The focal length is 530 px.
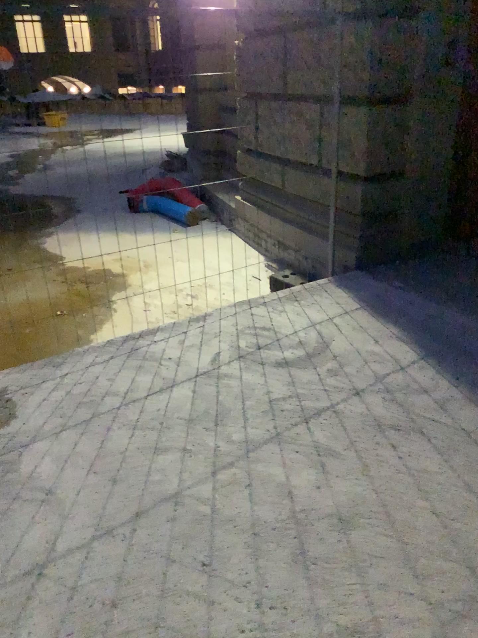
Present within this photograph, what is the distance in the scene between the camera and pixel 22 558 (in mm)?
1756

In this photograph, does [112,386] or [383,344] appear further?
[383,344]

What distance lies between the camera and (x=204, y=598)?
62.7 inches

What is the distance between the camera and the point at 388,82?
352 cm

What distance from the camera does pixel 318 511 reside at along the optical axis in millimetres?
1861

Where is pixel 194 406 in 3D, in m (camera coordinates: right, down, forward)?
(-0.21, 0.44, 2.48)

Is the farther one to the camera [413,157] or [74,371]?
[413,157]

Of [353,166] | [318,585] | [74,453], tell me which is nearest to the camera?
[318,585]

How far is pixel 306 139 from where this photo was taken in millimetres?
3955

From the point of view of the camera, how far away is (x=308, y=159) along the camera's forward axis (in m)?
3.91

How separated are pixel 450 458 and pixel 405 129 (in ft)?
8.12

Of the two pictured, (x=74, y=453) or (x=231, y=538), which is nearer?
(x=231, y=538)

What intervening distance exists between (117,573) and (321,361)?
1476mm

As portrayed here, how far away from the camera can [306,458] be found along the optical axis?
6.91ft

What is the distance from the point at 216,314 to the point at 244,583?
1923 mm

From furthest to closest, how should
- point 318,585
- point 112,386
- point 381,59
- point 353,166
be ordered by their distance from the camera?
point 353,166 > point 381,59 > point 112,386 > point 318,585

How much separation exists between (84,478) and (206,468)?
48 cm

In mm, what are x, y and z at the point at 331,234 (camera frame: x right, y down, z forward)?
(684, -570, 3883)

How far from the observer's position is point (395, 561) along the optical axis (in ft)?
5.47

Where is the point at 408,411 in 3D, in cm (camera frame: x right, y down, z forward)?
(75, 44, 234)

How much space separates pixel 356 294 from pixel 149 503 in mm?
2088

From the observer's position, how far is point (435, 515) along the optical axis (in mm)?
1805

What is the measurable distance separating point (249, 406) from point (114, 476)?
69 cm
